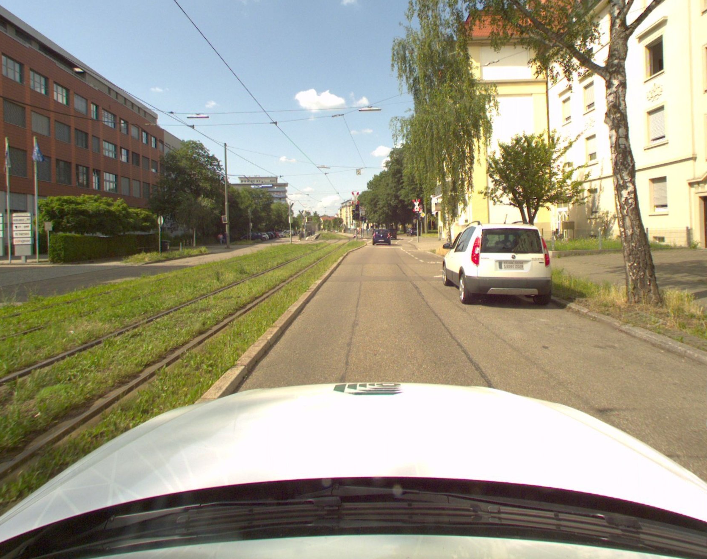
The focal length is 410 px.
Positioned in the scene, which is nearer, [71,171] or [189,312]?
[189,312]

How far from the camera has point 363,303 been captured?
844cm

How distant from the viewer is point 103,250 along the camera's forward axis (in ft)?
87.7

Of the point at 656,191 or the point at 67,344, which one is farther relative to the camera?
the point at 656,191

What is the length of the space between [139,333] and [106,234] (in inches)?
999

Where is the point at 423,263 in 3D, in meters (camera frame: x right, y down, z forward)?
(3.06, -0.73, 17.94)

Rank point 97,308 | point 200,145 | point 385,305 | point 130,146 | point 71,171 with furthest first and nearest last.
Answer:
point 130,146
point 200,145
point 71,171
point 97,308
point 385,305

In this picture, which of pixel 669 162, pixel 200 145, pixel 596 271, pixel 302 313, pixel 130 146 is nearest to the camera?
pixel 302 313

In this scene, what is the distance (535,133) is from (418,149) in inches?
335

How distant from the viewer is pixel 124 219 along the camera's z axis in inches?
1076

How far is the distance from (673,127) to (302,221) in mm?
57259

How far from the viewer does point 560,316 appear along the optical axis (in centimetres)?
712

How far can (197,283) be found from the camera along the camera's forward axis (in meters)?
11.8

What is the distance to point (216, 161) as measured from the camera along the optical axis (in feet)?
178

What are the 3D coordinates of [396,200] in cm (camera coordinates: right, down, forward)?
(775, -1433, 7331)

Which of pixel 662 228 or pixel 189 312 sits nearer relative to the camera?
pixel 189 312

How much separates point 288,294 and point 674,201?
18.4 metres

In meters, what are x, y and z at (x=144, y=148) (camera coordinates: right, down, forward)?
(-34.40, -21.39, 65.98)

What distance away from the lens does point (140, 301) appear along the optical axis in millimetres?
8927

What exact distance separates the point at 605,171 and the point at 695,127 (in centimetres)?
667

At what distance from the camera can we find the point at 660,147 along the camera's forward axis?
721 inches

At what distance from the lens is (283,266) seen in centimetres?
1748

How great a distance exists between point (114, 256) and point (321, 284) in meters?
22.9
